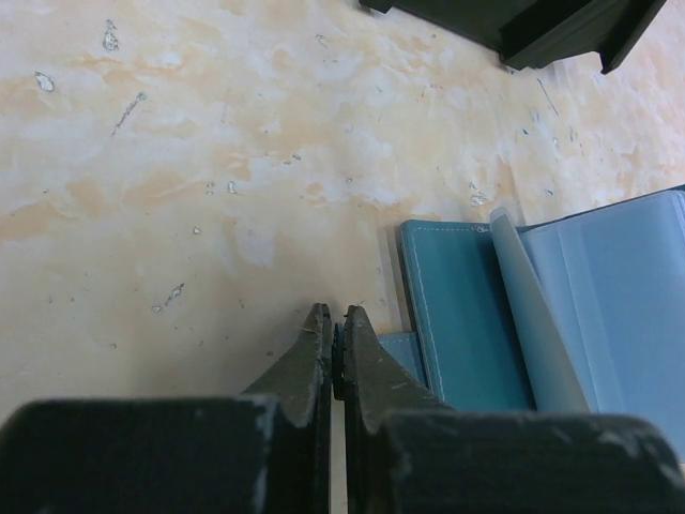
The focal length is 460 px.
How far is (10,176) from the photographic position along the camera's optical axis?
117 millimetres

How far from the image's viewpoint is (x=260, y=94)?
0.163 m

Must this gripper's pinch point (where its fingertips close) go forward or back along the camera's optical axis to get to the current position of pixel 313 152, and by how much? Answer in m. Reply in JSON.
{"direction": "forward", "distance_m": 0.020}

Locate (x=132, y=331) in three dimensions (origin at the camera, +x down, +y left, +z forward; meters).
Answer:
(0.020, 0.057, 0.124)

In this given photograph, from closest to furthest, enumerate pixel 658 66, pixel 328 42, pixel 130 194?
pixel 130 194
pixel 328 42
pixel 658 66

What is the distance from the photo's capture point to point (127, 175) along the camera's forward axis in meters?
0.133

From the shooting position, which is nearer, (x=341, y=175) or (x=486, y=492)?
(x=486, y=492)

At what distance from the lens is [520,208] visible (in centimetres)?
22.6

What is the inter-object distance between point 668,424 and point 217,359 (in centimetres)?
16.0

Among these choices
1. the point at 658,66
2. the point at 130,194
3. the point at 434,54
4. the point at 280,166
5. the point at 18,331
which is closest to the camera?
the point at 18,331

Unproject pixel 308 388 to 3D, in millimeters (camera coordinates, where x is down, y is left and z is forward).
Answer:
(23, 6, 82)

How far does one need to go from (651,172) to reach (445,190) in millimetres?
200

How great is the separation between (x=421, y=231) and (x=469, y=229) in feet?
0.093

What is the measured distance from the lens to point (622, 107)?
1.021 feet

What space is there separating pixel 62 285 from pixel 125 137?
0.046m

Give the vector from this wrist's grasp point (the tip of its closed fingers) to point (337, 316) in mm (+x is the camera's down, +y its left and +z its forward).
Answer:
(1, 1, 10)

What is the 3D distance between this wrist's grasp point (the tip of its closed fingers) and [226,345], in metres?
0.036

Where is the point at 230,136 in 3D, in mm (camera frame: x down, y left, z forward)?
(-40, 37, 153)

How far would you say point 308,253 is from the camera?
0.158 m

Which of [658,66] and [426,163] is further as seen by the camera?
[658,66]

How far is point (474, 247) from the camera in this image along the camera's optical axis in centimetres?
19.6

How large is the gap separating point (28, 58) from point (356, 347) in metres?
0.120

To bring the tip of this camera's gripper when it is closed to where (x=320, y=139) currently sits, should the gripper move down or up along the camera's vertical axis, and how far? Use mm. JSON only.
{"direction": "up", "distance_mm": 63}

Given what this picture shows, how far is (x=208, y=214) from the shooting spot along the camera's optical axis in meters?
0.143

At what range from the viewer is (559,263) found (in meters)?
0.192

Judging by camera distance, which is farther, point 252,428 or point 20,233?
point 20,233

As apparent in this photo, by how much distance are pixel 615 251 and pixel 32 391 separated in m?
0.197
